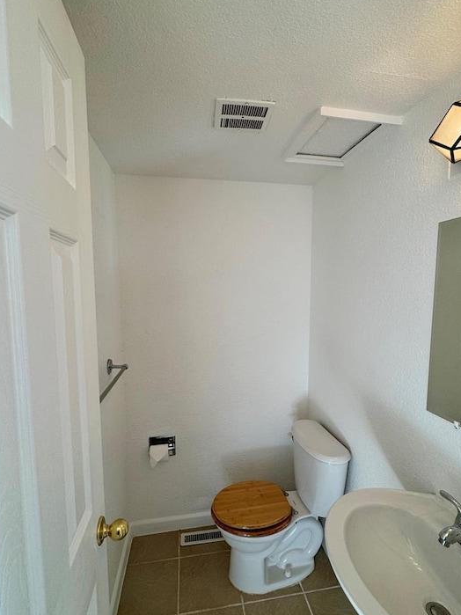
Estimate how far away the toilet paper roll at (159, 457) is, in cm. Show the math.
Edges: (155, 445), (155, 466)
Real span ~ 13.3 cm
Span in pixels = 466 - 445 = 21 px
Focal length ~ 290 px
Depth = focal length * real span / span in pixels = 290 * 13.3 / 21 = 183.7 cm
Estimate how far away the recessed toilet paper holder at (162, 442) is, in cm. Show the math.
Edges: (148, 446), (175, 446)
Real span ~ 17.9 cm
Span in pixels = 175 - 148 = 27 px
Depth = focal length * real span / span in pixels = 290 * 17.9 / 27 = 192.3 cm
